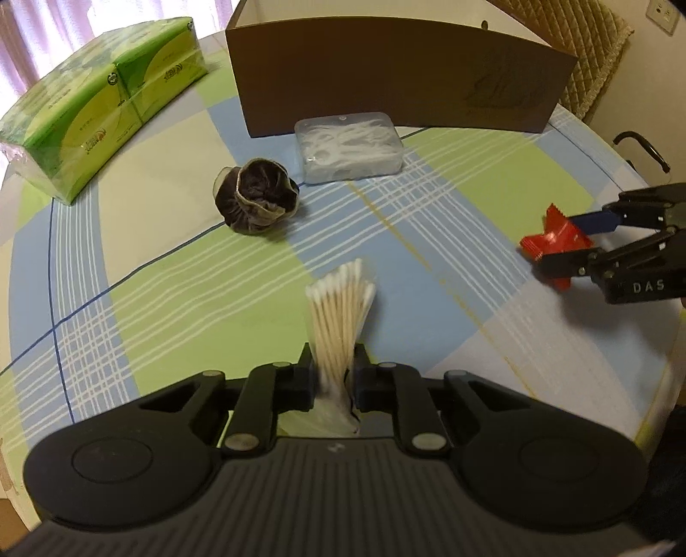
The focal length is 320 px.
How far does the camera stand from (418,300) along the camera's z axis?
0.207 meters

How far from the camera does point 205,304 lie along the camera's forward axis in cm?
20.6

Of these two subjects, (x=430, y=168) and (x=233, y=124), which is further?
(x=233, y=124)

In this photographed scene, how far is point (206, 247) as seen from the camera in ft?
0.746

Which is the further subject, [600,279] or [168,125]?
[168,125]

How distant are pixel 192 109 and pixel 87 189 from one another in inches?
6.01

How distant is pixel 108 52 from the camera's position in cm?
24.5

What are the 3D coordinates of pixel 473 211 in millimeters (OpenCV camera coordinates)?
(113, -51, 243)

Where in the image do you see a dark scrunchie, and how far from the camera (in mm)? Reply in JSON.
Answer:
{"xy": [257, 195], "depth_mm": 201}

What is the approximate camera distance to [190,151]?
10.97 inches

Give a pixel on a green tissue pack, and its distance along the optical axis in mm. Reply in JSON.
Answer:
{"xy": [99, 115], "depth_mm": 233}

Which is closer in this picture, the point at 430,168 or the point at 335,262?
the point at 335,262

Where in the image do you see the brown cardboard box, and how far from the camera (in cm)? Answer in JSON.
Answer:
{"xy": [398, 81], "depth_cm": 24.2}

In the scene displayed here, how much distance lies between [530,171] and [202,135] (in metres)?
0.338

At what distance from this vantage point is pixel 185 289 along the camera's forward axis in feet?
0.691

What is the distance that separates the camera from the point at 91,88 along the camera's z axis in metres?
0.208

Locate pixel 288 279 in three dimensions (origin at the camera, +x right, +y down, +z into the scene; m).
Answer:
(-0.032, 0.004, 0.215)

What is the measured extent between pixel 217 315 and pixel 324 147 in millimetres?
153

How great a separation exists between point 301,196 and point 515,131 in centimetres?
26.0

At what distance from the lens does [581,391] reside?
0.168 meters
